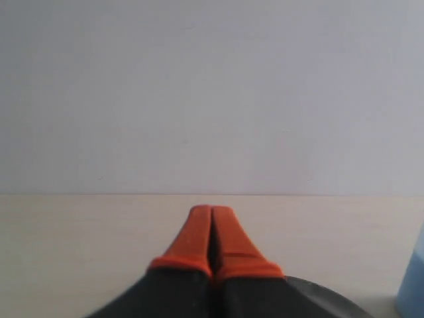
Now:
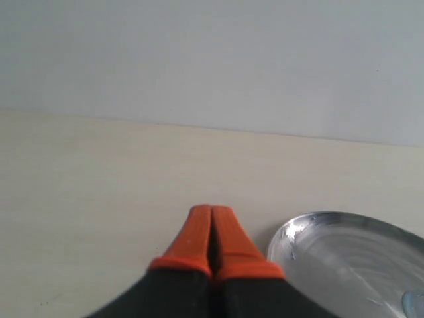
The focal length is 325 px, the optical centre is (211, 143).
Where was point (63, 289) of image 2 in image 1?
out of view
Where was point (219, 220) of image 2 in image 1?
on the gripper
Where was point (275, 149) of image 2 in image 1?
hidden
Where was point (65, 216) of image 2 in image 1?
out of view
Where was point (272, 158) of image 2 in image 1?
hidden
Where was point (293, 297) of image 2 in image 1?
on the gripper
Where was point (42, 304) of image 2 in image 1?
out of view
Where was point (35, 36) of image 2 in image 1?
out of view
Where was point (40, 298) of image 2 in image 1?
out of view
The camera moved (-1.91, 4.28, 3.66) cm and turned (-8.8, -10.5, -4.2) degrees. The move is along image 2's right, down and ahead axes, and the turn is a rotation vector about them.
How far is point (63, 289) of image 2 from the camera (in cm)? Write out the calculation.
Match in image 1: out of view, so can't triangulate
Depth ≈ 29.3 cm
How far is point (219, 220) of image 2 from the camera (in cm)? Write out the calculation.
Match in image 1: it moves with the camera, so can't triangulate
Depth ≈ 10.6 cm
